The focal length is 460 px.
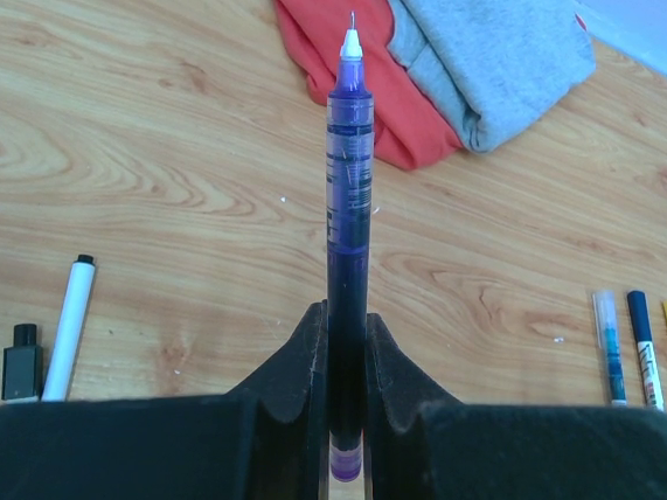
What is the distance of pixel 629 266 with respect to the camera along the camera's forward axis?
14.98 inches

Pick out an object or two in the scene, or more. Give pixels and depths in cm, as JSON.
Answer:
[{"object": "black cap", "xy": [22, 362], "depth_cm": 20.2}, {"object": "purple pen", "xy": [349, 178], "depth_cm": 9.3}]

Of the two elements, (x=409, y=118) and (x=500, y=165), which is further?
(x=500, y=165)

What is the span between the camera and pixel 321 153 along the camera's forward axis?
31.1 centimetres

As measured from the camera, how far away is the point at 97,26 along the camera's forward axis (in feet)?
0.942

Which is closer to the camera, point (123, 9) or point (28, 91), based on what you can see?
point (28, 91)

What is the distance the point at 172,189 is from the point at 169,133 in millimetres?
37

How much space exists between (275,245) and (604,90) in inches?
15.76

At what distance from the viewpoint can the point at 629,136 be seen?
0.449m

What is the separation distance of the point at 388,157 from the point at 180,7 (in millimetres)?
173

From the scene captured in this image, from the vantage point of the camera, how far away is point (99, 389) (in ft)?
0.717

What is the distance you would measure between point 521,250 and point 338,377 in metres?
0.274

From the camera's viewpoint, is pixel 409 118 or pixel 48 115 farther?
pixel 409 118

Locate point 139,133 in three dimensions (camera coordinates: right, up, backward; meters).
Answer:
(-0.113, 0.068, -0.272)

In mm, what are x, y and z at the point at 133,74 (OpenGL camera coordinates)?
(-122, 107, -284)

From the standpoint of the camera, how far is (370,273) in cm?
29.1

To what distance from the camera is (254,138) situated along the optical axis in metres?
0.297

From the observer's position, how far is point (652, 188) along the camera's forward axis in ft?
1.415
